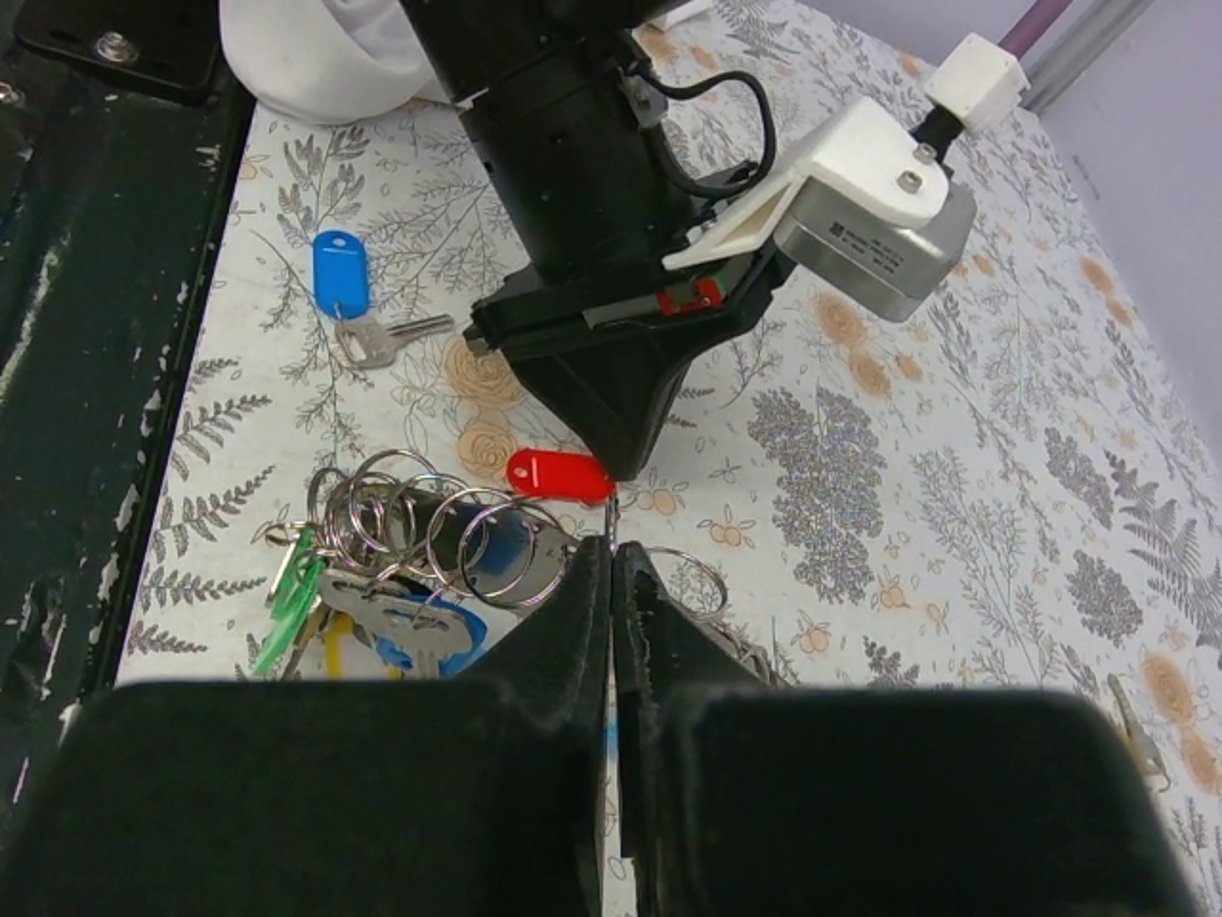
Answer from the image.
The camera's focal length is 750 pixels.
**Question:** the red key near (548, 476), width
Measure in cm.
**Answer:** 2.1 centimetres

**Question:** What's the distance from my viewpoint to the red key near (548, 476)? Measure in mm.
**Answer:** 311 millimetres

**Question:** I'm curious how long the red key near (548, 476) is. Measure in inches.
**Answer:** 1.8 inches

